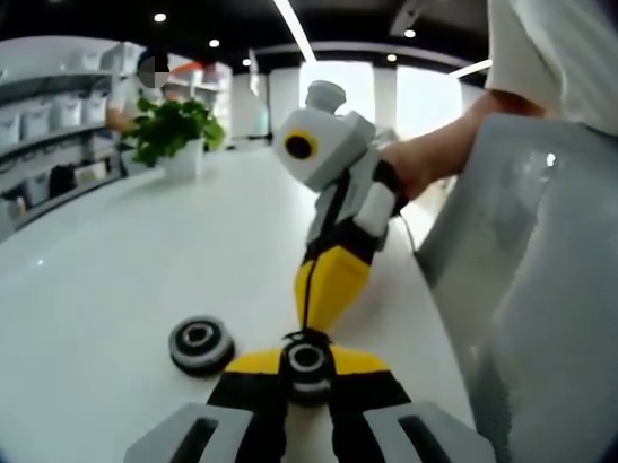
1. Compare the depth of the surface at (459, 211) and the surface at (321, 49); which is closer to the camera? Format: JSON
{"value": "surface at (459, 211)"}
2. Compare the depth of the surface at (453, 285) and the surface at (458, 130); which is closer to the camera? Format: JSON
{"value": "surface at (453, 285)"}
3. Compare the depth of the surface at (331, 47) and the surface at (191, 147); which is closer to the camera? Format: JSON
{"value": "surface at (191, 147)"}
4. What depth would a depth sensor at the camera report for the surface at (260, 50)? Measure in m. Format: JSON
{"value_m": 3.742}
